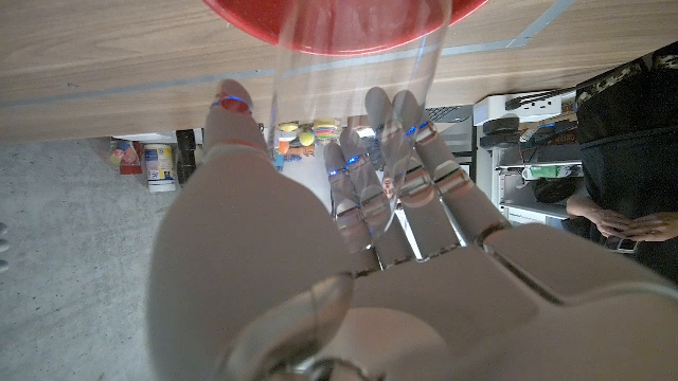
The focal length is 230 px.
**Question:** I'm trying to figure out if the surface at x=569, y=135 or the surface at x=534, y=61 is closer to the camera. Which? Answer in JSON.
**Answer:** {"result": "surface at x=534, y=61"}

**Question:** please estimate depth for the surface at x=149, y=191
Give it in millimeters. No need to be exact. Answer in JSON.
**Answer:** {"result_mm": 1136}

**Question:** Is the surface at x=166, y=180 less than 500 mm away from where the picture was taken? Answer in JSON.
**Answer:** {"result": false}

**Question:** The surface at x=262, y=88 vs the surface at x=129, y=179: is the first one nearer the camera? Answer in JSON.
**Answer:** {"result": true}

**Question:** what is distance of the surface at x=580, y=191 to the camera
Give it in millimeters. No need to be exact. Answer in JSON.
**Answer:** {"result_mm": 1687}

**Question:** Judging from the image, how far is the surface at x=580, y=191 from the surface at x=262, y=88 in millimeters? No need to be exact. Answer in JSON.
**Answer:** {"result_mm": 2266}

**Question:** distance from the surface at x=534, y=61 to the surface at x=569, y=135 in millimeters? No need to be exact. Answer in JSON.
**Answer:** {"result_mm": 1858}

